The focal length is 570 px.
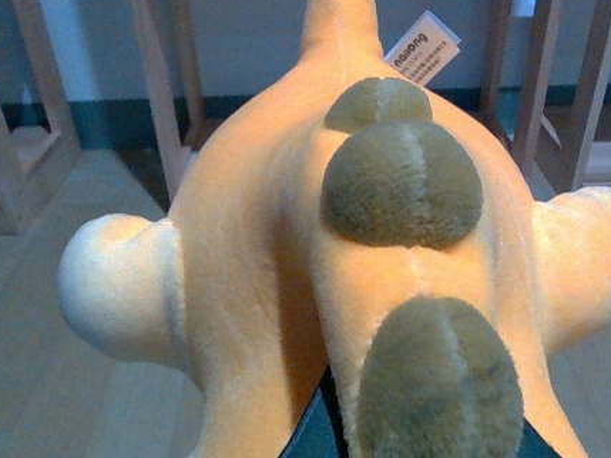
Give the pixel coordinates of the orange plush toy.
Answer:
(301, 256)

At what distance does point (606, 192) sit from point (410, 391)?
151 mm

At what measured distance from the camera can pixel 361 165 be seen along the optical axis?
0.236 ft

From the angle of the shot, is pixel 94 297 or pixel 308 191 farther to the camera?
pixel 94 297

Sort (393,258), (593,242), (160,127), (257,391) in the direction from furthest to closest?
(160,127), (593,242), (257,391), (393,258)

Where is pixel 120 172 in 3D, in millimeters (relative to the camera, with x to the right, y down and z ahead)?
(-391, -121, 1222)

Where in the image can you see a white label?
(422,53)

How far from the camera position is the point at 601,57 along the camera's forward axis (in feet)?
2.824

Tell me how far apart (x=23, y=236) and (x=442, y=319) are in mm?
1112

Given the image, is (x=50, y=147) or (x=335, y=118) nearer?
(x=335, y=118)

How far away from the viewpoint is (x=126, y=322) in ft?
0.490

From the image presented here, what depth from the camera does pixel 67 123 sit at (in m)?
1.237

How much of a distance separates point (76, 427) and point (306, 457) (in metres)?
0.762

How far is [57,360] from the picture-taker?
82.3 centimetres

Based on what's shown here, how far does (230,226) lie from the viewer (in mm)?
130

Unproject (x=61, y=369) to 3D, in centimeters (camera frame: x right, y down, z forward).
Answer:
(-33.3, 19.2, 81.2)

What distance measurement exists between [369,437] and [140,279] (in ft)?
0.322

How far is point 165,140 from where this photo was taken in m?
0.976

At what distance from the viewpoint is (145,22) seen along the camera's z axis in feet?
2.786
